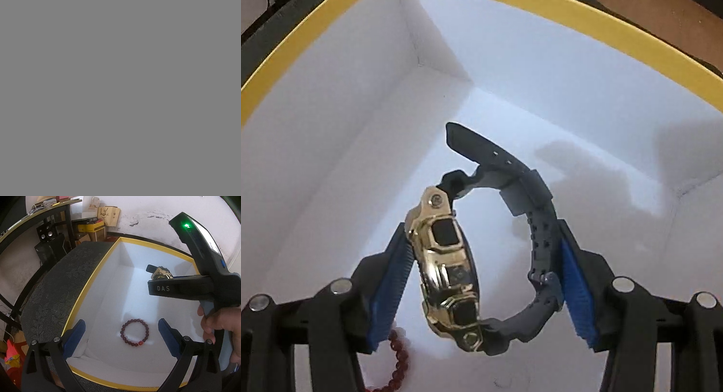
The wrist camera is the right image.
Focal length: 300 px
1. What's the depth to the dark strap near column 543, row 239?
Approx. 103 mm.
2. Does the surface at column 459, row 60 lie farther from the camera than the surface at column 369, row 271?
Yep.
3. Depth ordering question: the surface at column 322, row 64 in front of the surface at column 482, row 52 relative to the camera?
Yep.
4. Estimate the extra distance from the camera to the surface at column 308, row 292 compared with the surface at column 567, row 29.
Approx. 59 mm.
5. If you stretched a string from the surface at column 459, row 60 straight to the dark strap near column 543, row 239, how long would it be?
Approx. 143 mm.
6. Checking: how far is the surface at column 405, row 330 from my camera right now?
Approx. 169 mm.
